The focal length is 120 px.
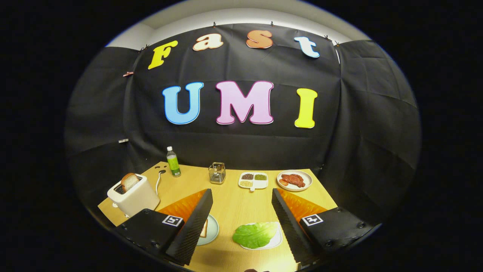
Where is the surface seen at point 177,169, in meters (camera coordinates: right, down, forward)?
(-0.425, 0.201, 0.675)

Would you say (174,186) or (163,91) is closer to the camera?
(174,186)

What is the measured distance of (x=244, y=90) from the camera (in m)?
0.725

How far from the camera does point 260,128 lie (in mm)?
789

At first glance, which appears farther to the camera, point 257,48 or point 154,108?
point 154,108

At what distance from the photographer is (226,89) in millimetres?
719

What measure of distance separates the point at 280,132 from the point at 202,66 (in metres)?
0.763

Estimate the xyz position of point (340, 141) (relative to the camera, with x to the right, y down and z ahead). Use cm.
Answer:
(75.8, 0.4, 76.1)

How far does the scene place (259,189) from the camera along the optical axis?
586 millimetres

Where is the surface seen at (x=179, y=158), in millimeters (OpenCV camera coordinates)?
(-524, 158, 876)

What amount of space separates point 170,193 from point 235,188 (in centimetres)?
35.4

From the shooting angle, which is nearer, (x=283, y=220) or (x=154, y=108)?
(x=283, y=220)

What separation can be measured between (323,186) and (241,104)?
733 millimetres

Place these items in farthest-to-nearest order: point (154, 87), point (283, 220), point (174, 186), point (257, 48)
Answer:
point (154, 87), point (257, 48), point (174, 186), point (283, 220)

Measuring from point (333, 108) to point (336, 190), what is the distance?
2.528 ft

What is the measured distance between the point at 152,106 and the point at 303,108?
1.146 m

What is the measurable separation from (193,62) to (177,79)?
0.187 m

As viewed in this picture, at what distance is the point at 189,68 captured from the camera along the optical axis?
68.0 cm

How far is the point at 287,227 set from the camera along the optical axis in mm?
75

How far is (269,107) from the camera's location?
75.2 cm

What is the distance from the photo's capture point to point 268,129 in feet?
2.596

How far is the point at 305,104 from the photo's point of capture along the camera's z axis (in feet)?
2.449

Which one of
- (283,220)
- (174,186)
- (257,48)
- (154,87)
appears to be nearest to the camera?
(283,220)
